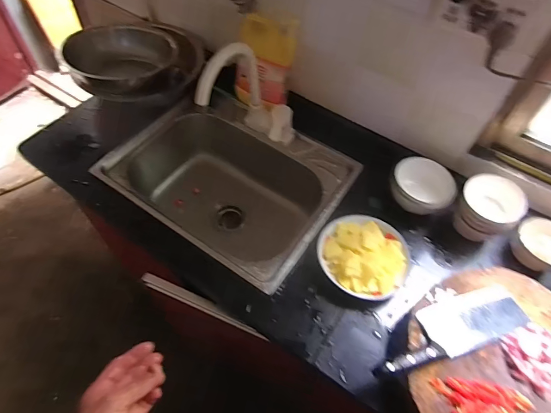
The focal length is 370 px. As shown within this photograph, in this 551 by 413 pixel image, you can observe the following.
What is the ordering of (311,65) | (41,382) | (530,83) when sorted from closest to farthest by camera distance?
(530,83)
(311,65)
(41,382)

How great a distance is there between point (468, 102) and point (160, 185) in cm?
77.4

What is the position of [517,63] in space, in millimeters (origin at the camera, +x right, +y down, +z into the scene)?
(415, -246, 633)

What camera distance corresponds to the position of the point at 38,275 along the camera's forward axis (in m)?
1.336

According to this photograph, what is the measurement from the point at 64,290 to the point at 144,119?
0.813 meters

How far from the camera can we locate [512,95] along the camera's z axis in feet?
2.268

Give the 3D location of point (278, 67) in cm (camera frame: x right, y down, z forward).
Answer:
(0.6, -33.3, 88.4)

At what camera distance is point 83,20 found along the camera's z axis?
1.324 metres

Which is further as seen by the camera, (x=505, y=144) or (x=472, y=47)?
(x=505, y=144)

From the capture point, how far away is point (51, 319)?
4.346ft

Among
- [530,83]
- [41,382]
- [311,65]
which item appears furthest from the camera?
[41,382]

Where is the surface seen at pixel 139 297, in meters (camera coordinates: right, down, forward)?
(-0.540, 0.361, 1.466)

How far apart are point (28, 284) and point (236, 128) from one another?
3.222 ft

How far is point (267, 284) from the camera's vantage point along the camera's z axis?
73.5 cm

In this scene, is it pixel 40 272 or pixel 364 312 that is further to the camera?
pixel 40 272

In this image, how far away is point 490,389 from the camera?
0.570 m

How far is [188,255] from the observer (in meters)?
0.984

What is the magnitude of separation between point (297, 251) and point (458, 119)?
0.438 meters

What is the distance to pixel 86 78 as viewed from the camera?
2.951ft

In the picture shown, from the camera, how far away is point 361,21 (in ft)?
2.585

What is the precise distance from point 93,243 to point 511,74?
1.409 metres

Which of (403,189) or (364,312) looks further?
(403,189)

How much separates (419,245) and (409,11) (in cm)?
47.5
